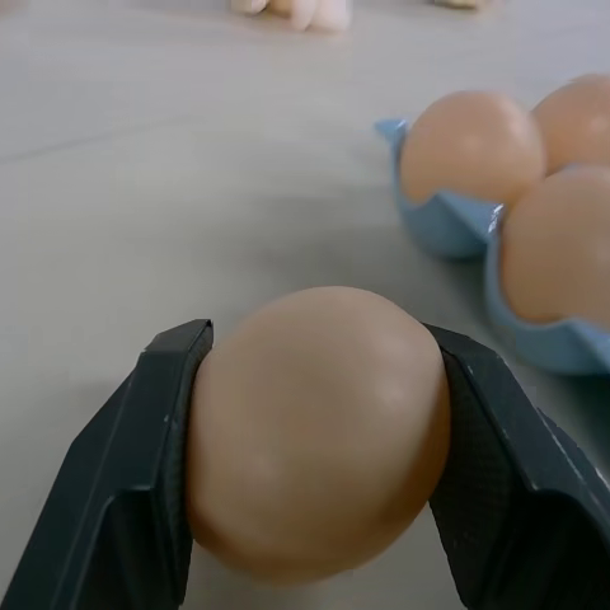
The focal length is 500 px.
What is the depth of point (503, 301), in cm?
12.8
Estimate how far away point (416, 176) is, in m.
0.142
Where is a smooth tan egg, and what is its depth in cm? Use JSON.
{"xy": [318, 437], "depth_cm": 6.7}
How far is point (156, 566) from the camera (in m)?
0.063
